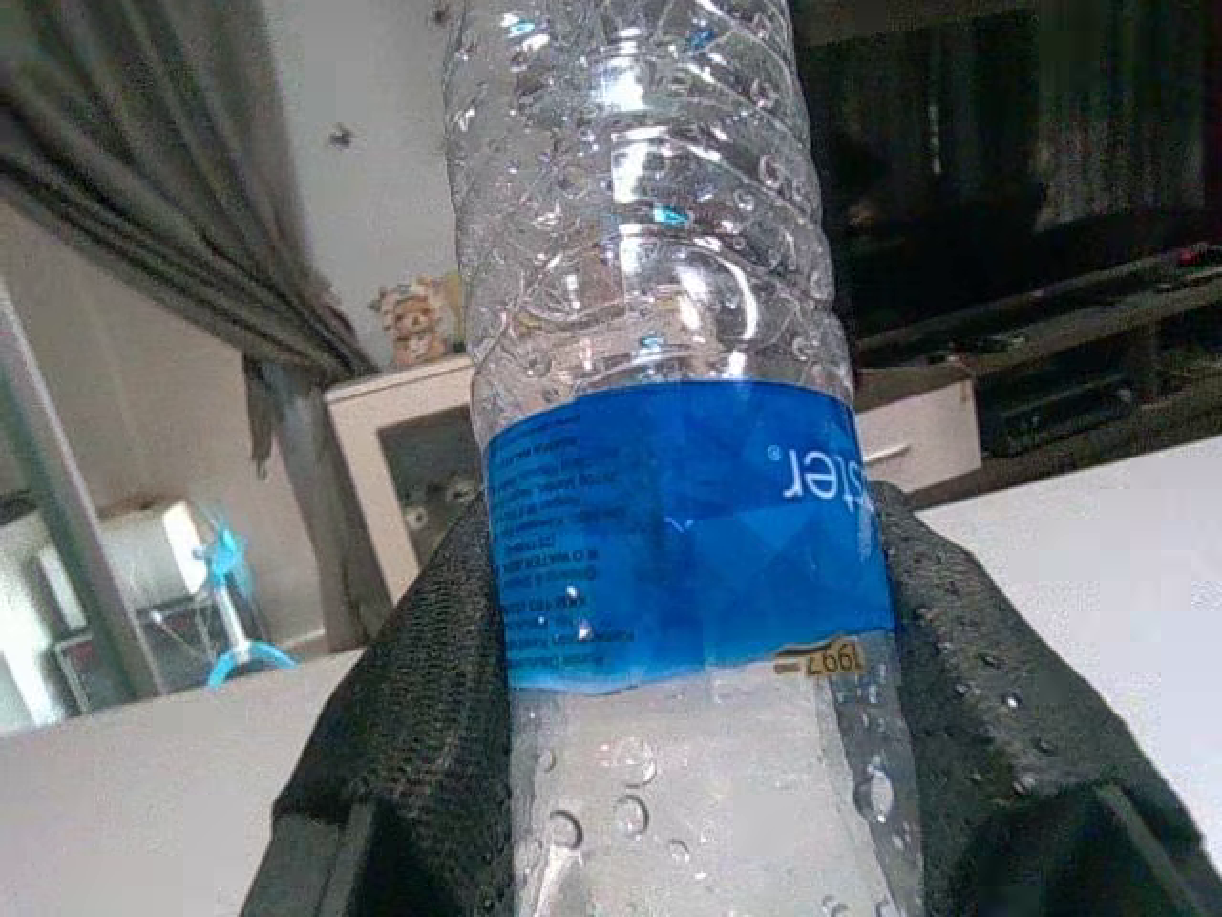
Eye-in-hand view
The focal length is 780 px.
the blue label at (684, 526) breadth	25 mm.
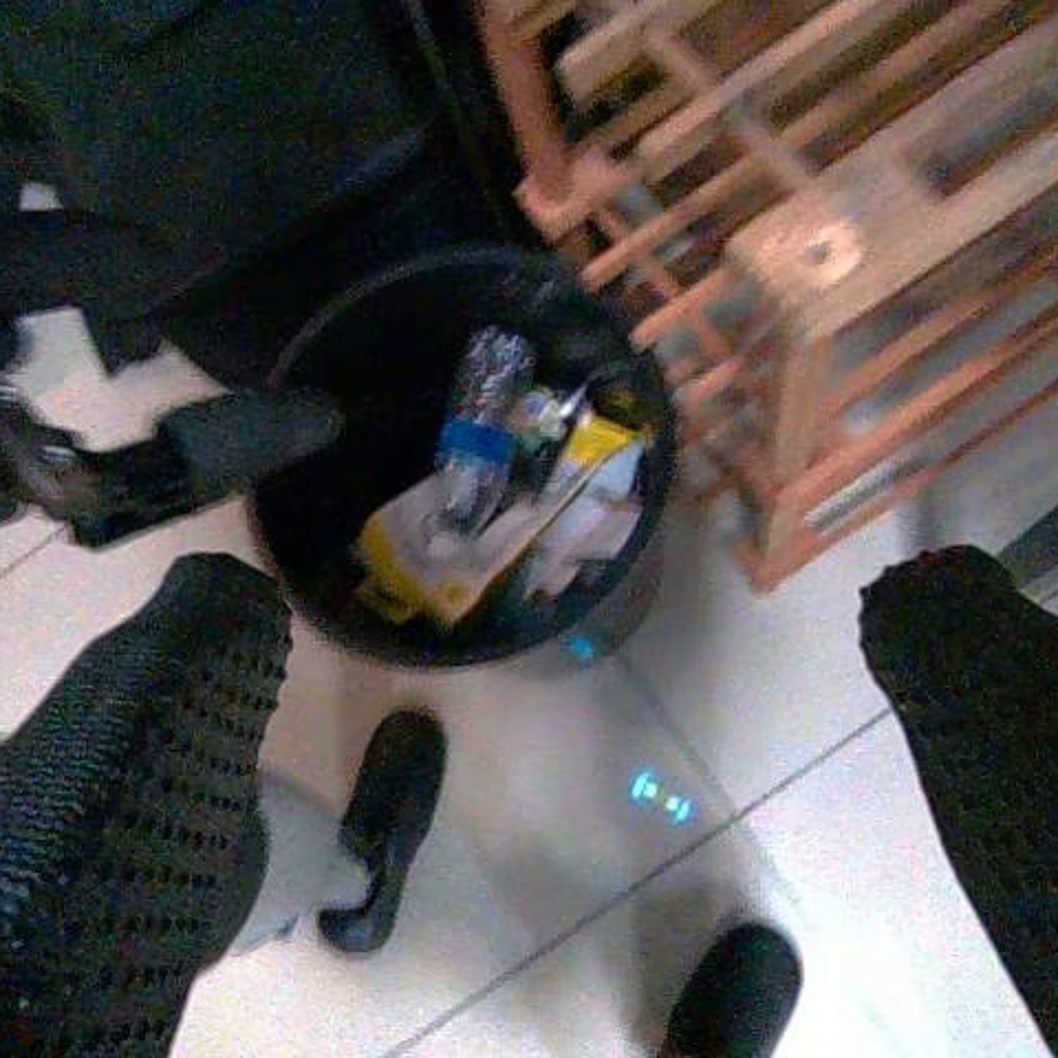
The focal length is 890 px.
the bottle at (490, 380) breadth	45 mm.
